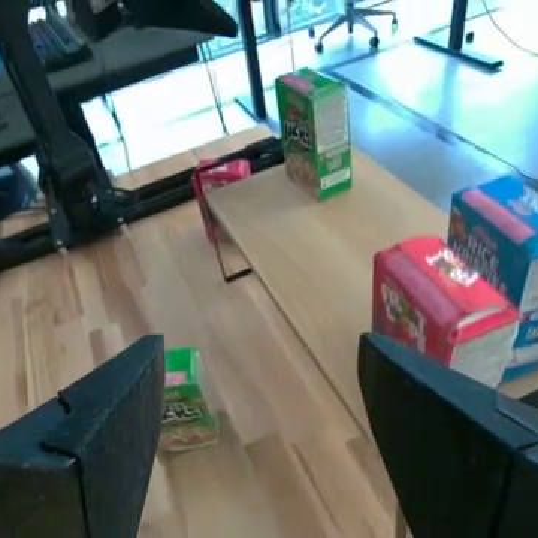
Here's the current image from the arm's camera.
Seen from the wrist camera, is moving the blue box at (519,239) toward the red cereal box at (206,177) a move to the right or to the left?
Left
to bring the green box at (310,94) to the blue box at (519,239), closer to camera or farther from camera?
Closer
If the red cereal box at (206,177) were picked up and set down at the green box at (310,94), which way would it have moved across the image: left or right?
Right
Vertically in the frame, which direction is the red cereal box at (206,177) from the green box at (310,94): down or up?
Down
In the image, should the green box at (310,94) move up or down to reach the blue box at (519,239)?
Down
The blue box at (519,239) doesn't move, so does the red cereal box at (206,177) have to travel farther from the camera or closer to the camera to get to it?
Closer
